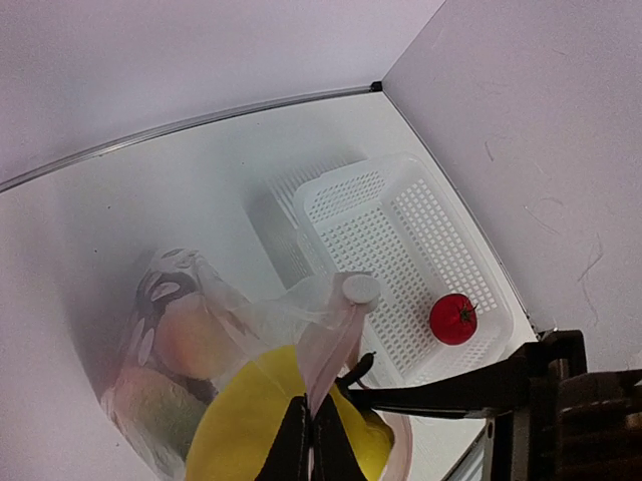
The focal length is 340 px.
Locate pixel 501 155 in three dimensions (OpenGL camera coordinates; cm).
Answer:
(40.1, 16.7, -63.2)

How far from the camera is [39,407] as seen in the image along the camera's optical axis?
274 mm

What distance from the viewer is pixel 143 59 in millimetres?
370

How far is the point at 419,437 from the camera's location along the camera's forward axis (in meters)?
0.45

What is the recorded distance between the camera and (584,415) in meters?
0.08

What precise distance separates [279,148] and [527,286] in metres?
0.63

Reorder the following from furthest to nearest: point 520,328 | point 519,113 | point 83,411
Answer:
point 520,328, point 519,113, point 83,411

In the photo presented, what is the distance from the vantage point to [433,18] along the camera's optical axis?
610 millimetres

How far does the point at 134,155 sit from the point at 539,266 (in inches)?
32.05

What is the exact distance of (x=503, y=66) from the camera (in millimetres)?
548

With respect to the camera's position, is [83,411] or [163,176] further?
[163,176]

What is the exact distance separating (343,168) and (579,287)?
0.58 m

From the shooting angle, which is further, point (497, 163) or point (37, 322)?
point (497, 163)

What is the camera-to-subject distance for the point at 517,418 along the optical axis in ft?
0.35

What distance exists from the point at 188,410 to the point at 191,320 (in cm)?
10.5

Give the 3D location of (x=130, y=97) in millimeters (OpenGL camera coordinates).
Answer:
(-257, 195, -413)

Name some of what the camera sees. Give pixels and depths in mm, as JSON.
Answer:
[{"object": "white perforated basket", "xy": [396, 214], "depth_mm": 587}, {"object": "bag", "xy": [186, 336], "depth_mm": 358}]

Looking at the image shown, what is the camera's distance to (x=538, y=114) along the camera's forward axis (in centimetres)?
53.5
